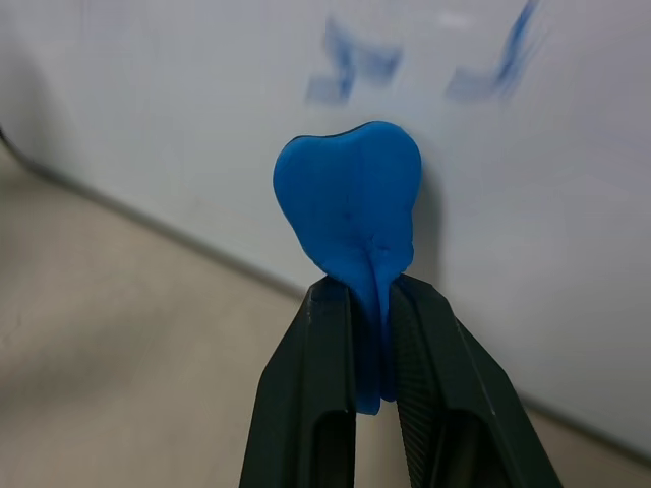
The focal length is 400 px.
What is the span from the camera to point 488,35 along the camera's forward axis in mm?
82

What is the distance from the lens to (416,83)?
0.094 m

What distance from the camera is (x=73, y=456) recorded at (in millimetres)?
121

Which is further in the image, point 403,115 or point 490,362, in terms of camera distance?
point 403,115

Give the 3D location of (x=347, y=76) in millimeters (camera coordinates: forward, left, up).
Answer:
(99, -7, 41)

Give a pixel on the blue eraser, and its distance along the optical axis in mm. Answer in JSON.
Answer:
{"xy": [352, 203], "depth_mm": 91}

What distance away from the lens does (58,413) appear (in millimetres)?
127

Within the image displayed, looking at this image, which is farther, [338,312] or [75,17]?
[75,17]

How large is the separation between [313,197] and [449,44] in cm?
4.4

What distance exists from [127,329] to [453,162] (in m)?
0.125

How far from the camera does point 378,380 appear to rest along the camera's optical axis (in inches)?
3.58

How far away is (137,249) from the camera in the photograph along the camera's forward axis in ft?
0.540

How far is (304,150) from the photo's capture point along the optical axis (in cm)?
8.8

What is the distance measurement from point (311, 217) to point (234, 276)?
0.080 metres

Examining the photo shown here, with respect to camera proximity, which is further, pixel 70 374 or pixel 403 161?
pixel 70 374

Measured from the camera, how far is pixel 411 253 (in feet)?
0.309

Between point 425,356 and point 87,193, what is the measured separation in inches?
6.43

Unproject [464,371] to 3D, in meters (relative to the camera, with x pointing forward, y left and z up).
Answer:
(0.065, -0.023, -0.021)
